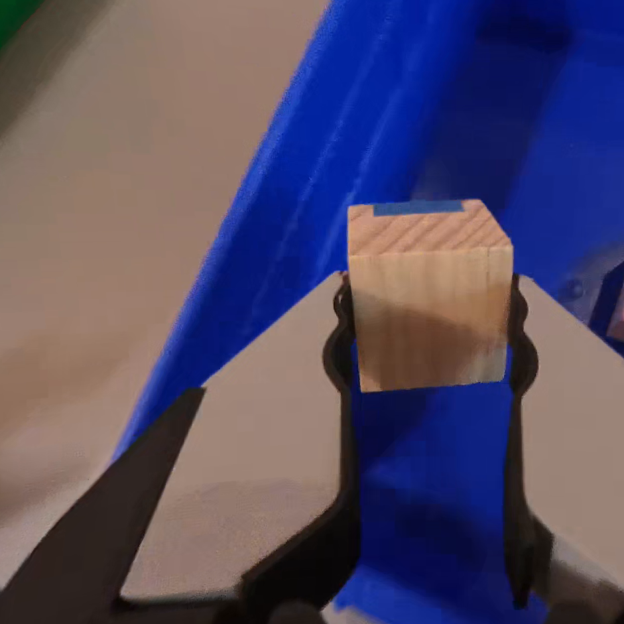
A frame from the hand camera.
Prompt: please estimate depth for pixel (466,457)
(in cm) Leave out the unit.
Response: 22.7

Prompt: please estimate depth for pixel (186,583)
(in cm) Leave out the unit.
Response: 6.7

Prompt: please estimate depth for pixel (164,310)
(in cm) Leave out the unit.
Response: 30.7

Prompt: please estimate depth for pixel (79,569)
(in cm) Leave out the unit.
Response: 7.1

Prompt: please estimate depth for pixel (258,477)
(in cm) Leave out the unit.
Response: 7.9

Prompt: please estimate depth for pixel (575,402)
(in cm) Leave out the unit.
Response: 8.2

